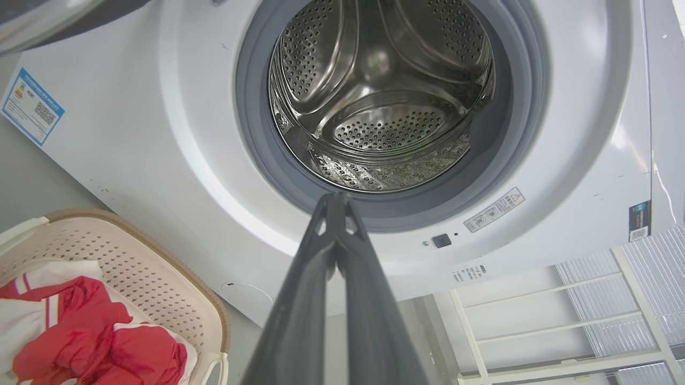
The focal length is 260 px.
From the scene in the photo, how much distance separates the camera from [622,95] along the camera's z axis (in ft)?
0.789

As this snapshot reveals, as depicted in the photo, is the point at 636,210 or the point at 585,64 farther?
the point at 636,210

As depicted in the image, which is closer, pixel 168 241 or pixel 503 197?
pixel 503 197

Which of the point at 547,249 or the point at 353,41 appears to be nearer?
the point at 547,249

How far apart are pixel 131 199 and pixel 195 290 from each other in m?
0.179

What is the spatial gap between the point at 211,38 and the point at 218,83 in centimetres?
4.8

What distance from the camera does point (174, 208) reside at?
1.356ft

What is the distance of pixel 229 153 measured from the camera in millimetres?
364

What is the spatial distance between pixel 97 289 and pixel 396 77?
0.686 metres

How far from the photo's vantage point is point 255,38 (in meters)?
0.276

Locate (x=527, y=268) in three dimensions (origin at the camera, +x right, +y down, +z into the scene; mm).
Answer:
(275, 122, 383)

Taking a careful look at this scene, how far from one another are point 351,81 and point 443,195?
407 millimetres

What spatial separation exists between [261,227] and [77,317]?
0.252 m

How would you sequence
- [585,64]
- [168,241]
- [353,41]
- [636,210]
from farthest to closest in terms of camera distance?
[353,41] → [168,241] → [636,210] → [585,64]

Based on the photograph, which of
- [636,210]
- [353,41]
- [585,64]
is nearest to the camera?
[585,64]

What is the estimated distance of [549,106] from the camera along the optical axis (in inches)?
10.72

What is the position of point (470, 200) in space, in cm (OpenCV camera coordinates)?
(17.3, 2.1, 35.2)

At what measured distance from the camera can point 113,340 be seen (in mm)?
338

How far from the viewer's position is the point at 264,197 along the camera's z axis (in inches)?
15.76

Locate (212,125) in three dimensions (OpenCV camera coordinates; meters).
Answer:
(-0.166, -0.078, 0.342)

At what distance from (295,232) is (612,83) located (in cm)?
42.2

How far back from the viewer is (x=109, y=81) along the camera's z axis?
0.305 meters

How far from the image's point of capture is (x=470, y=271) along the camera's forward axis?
40.3 centimetres
